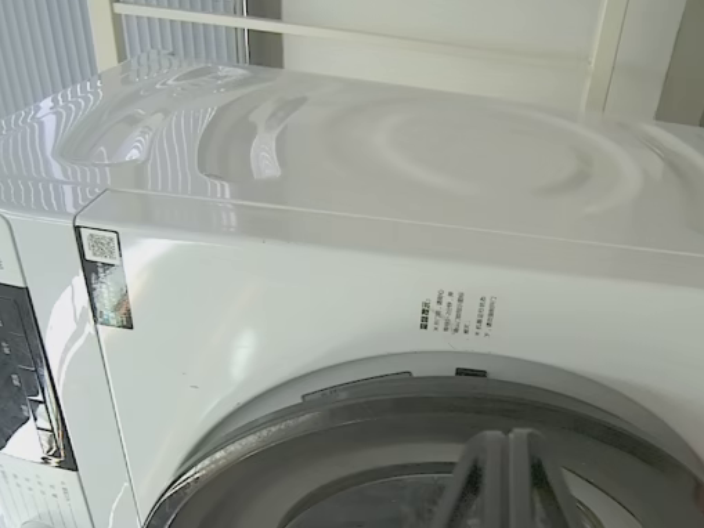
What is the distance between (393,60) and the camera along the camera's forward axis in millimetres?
1141

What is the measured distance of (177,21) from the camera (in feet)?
3.838

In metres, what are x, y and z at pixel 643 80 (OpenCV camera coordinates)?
(0.475, -0.304, 1.086)

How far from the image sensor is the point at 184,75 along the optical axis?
0.734m

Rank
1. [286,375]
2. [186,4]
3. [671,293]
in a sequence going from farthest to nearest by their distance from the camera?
[186,4], [286,375], [671,293]

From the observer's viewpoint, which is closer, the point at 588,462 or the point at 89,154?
the point at 588,462

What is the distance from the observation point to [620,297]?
1.242 feet

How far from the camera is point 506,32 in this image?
3.572 ft

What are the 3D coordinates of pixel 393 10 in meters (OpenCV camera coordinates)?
(0.067, -0.392, 1.105)

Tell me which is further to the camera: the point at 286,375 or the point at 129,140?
the point at 129,140

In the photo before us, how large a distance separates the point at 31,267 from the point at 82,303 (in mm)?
34

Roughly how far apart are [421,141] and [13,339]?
0.326 metres

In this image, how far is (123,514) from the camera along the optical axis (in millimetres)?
527

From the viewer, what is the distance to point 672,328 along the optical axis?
38.1 cm

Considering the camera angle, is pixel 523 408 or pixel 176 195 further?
pixel 176 195

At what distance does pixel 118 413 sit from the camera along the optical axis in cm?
48.1

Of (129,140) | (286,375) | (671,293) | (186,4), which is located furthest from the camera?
(186,4)

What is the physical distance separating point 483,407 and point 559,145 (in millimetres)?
300

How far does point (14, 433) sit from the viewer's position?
0.518 metres

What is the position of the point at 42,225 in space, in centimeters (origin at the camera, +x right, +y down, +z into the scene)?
(-17.4, -2.0, 42.8)

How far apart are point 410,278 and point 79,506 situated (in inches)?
12.87

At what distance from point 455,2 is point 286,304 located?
2.678 ft

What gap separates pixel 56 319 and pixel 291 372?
147mm
